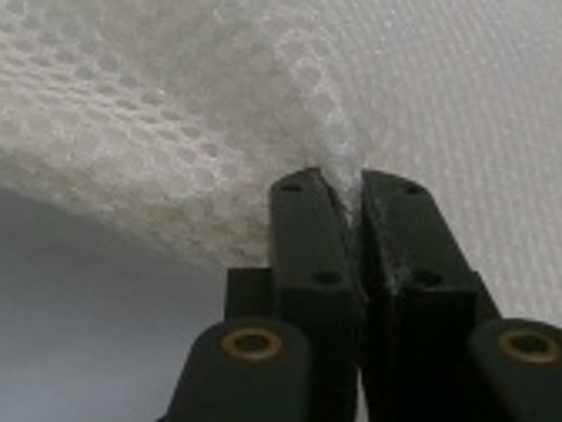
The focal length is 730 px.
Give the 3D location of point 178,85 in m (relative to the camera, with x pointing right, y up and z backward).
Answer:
(-0.019, 0.023, -0.135)

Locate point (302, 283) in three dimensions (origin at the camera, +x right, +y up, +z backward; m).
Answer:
(0.002, -0.008, -0.083)

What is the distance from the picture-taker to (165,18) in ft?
0.447

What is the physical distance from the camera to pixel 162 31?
0.136 metres

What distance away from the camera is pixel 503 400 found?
68 mm

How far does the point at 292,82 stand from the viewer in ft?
0.423

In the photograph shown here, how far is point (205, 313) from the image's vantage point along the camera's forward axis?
0.134 m

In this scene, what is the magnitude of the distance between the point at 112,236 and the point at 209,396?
7.3 cm

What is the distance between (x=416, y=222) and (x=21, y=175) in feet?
0.201

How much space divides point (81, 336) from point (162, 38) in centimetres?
5.7

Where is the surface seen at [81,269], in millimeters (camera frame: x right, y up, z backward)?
(-35, -10, -127)

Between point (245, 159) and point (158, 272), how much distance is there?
0.087 feet

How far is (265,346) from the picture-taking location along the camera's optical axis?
77mm

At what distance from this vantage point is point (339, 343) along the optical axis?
0.083 m

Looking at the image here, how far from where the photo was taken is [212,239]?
125 millimetres

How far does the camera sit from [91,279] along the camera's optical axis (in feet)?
0.416
